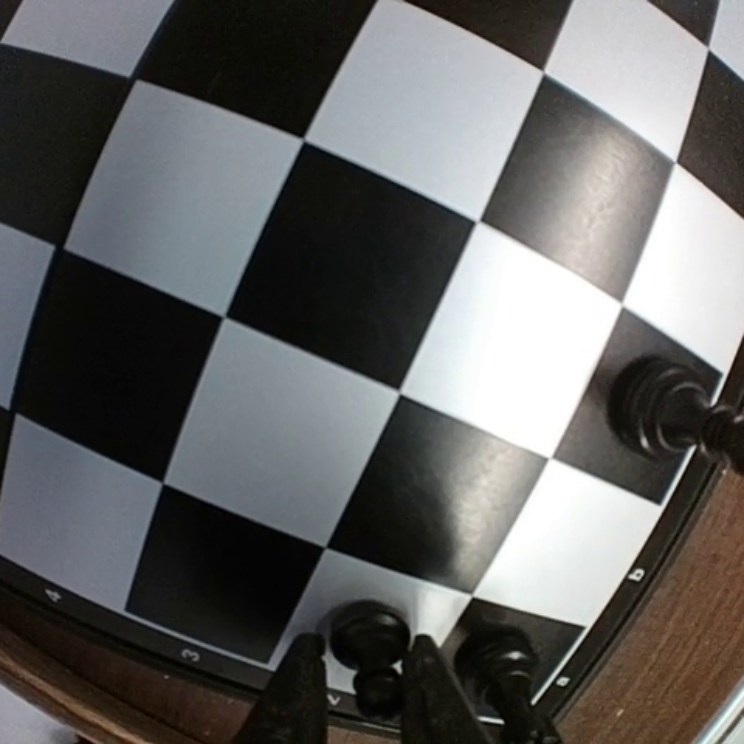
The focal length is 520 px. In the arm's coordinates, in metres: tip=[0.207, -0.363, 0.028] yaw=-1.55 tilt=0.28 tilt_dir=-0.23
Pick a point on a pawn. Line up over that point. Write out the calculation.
Pawn: pixel (369, 634)
Spot straight below the gripper: (364, 658)
Gap right in the picture ≈ 0.001 m
Gap up in the picture ≈ 0.009 m
Picture right, in the arm's axes = (cos(yaw), sin(yaw)) = (cos(-1.55), sin(-1.55)) = (0.021, -1.000)
Picture up, in the arm's axes = (-sin(yaw), cos(yaw)) = (1.000, 0.021)
Move = gap right × picture right + gap up × picture up = 0.001 × (0.021, -1.000) + 0.009 × (1.000, 0.021) = (0.009, -0.001) m
Target = tip + move = (0.207, -0.363) + (0.009, -0.001) = (0.216, -0.364) m
Distance to move = √(0.009² + (-0.001)²) = 0.009 m
Lined up before moving (within 0.02 m)? 0.009 < 0.02, so yes
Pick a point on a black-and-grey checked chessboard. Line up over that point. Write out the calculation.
Black-and-grey checked chessboard: pixel (253, 303)
Spot straight below the gripper: (364, 658)
Gap right in the picture ≈ -0.018 m
Gap up in the picture ≈ 0.067 m
Picture right, in the arm's axes = (cos(yaw), sin(yaw)) = (cos(-1.55), sin(-1.55)) = (0.021, -1.000)
Picture up, in the arm's axes = (-sin(yaw), cos(yaw)) = (1.000, 0.021)
Move = gap right × picture right + gap up × picture up = -0.018 × (0.021, -1.000) + 0.067 × (1.000, 0.021) = (0.067, 0.019) m
Target = tip + move = (0.207, -0.363) + (0.067, 0.019) = (0.274, -0.344) m
Distance to move = √(0.067² + 0.019²) = 0.070 m
Lined up before moving (within 0.02 m)? 0.070 ≥ 0.02, so no
